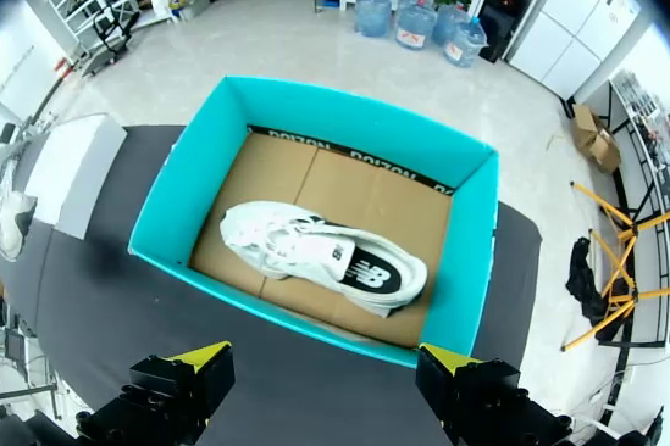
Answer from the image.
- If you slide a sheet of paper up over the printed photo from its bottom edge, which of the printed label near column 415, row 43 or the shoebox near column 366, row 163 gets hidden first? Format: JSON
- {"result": "the shoebox"}
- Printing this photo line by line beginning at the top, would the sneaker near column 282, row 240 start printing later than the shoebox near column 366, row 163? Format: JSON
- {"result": "yes"}
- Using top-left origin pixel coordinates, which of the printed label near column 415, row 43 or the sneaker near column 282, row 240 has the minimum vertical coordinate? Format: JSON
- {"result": "the printed label"}
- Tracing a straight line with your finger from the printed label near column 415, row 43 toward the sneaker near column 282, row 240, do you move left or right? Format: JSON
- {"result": "left"}
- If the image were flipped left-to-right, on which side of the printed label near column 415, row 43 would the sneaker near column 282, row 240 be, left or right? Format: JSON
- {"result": "right"}
